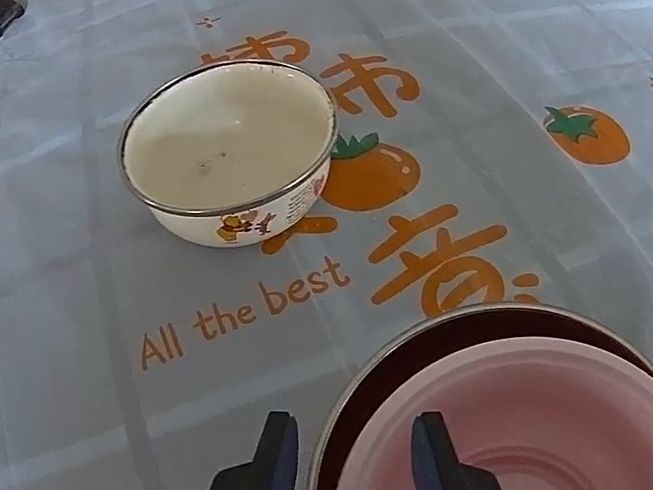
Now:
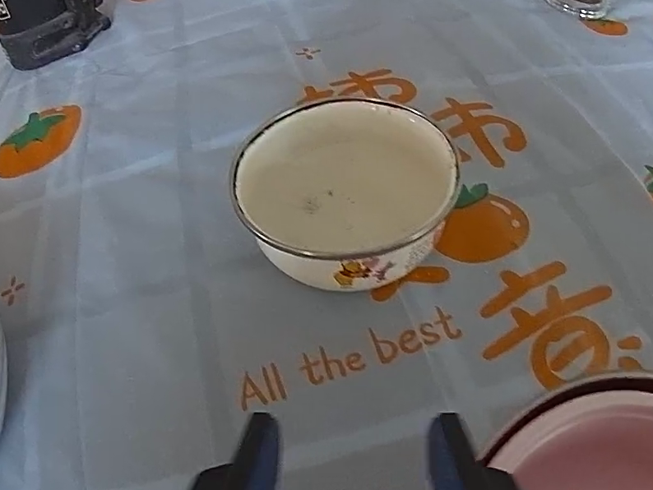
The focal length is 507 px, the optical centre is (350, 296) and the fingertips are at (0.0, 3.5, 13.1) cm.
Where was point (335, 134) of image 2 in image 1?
[219, 97]
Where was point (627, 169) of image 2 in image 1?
[526, 112]
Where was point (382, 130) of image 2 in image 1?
[264, 88]
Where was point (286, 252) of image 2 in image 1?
[171, 214]
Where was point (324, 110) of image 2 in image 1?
[209, 75]
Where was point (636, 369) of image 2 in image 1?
[529, 302]
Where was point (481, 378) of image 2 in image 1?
[370, 322]
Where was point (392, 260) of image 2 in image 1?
[271, 211]
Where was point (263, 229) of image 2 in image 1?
[148, 194]
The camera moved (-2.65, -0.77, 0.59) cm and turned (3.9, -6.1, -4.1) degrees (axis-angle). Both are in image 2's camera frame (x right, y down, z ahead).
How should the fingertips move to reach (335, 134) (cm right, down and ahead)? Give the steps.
Same point in image 1: (219, 97)
Lens distortion: too large to triangulate
Estimated depth ~ 26.4 cm
Right of the camera ~ -0.8 cm
Down from the camera ~ -8.8 cm
From the fingertips = (right, down, depth) - fingertips = (-0.8, -8.8, 26.4) - (0.0, 3.5, 13.1) = (-0.8, -12.3, 13.3) cm
Between the fingers? no
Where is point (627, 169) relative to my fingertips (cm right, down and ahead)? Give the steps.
Same point in image 1: (526, 112)
Lens distortion: too large to triangulate
Estimated depth ~ 28.0 cm
Right of the camera ~ 17.7 cm
Down from the camera ~ -8.1 cm
From the fingertips = (right, down, depth) - fingertips = (17.7, -8.1, 28.0) - (0.0, 3.5, 13.1) = (17.7, -11.6, 14.9) cm
Between the fingers? no
